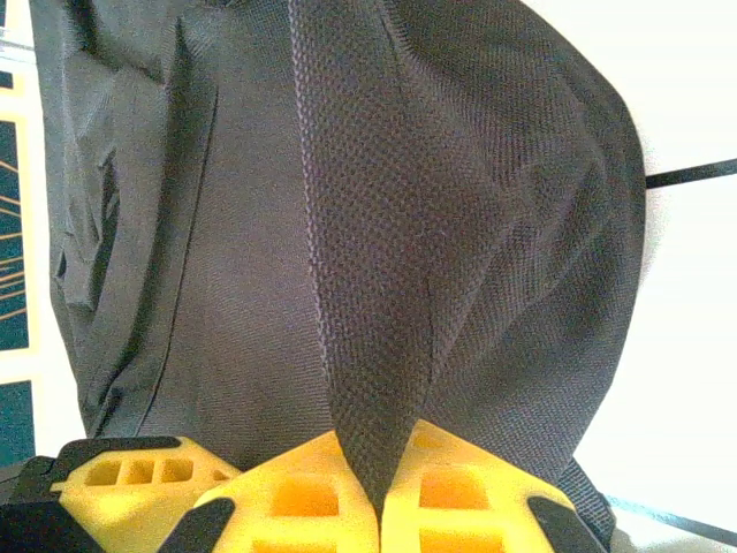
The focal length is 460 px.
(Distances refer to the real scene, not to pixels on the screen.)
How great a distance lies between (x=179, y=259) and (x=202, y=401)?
3.26 inches

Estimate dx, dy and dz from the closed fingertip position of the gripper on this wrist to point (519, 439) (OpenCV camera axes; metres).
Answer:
(0.047, 0.016, 0.053)

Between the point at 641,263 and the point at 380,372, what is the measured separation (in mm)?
104

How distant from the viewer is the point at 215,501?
0.063 meters

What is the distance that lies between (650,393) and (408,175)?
0.113 metres

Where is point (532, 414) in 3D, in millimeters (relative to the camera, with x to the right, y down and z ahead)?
(53, 43, 145)

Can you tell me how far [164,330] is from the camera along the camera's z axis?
0.282 m

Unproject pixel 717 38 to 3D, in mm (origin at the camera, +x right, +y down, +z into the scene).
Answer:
(93, -64, 120)

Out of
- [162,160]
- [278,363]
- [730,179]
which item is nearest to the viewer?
[730,179]

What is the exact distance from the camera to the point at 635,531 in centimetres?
14.2

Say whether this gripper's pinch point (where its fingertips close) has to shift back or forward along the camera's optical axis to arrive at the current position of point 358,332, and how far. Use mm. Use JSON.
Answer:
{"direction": "back", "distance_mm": 22}

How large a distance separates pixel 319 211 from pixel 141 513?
13.4 centimetres

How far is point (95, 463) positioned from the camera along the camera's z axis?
156 mm

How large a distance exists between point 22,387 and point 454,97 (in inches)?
27.47

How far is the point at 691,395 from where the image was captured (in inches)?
5.06

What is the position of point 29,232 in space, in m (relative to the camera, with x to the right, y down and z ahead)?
(-0.461, -0.067, 0.612)

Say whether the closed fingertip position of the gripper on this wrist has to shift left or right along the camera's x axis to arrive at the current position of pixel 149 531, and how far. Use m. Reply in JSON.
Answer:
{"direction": "left", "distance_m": 0.076}

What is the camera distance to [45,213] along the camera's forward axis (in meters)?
0.623

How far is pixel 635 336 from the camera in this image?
0.456ft

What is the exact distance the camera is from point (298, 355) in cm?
20.1

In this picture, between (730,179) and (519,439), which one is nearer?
(730,179)

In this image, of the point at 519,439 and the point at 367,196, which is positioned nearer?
the point at 367,196

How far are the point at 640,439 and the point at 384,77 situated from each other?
0.436ft

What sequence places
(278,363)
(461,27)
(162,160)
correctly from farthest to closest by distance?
(162,160) > (278,363) > (461,27)

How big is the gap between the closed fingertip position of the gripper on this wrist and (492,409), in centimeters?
6.6

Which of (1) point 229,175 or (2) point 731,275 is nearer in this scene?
(2) point 731,275

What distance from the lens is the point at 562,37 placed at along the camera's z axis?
13.9 centimetres
